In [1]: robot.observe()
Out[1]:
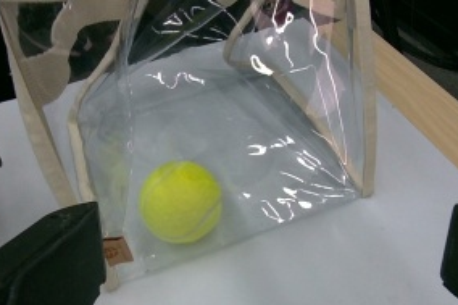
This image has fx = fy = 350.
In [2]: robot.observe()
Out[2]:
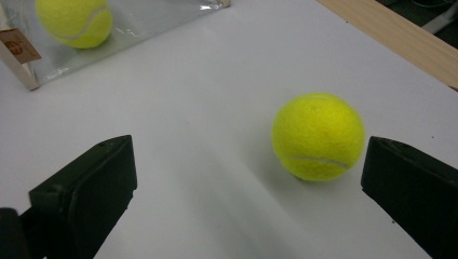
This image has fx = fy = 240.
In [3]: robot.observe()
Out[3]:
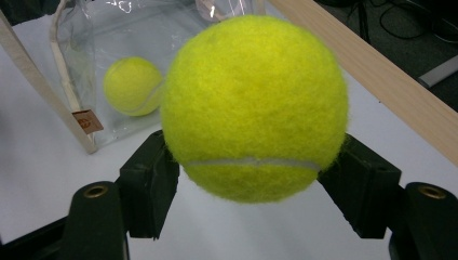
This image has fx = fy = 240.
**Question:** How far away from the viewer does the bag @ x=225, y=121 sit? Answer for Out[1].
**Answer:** Around 38.7 centimeters

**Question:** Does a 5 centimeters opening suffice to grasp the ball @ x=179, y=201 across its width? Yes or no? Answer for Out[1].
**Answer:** No

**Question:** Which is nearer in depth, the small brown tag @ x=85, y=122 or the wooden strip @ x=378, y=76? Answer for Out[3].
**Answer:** The small brown tag

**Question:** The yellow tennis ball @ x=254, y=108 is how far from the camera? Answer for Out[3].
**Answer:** Around 5.9 centimeters

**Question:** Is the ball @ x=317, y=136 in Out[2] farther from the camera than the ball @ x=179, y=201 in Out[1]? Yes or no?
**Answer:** No

